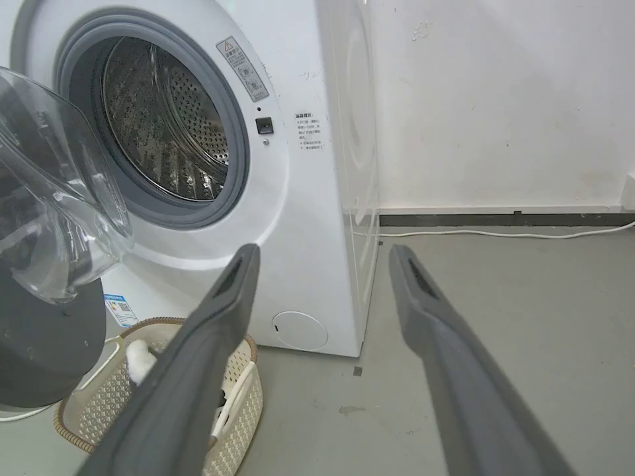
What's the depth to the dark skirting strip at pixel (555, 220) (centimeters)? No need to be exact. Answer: 91
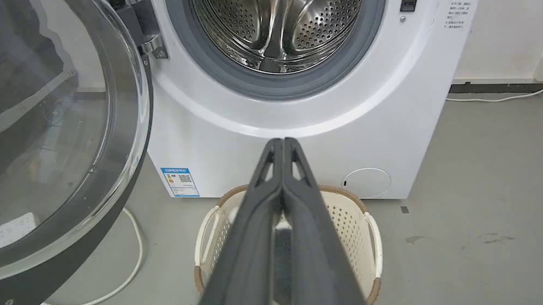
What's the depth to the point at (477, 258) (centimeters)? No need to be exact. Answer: 55
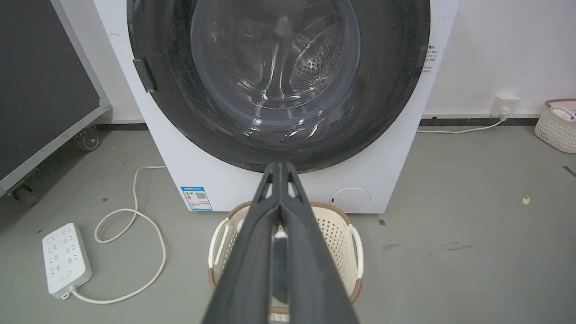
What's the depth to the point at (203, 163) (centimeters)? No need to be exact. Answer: 56
